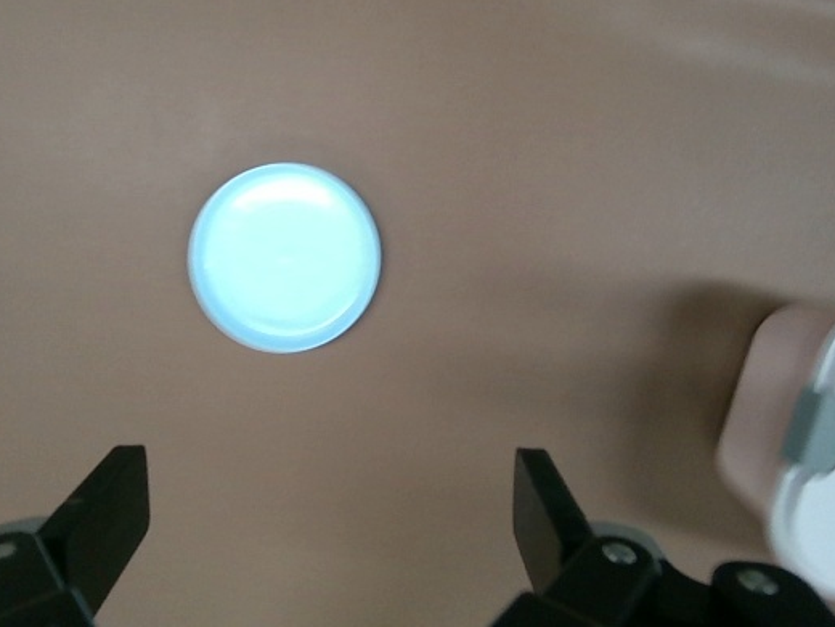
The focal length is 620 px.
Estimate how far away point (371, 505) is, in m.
0.639
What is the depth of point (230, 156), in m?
0.627
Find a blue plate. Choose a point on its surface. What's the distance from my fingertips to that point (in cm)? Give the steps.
Where the fingertips would meet: at (330, 483), depth ~ 16.4 cm
Blue plate: at (285, 241), depth ~ 62.2 cm
Ahead = object depth - fingertip depth = 62.2 - 16.4 = 45.8 cm
Right of the fingertips ~ -7.4 cm
Down from the fingertips ~ -6.8 cm
Straight-line distance = sqrt(ahead**2 + right**2 + down**2) = sqrt(45.8**2 + (-7.4)**2 + (-6.8)**2) = 46.9 cm
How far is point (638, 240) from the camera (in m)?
0.618
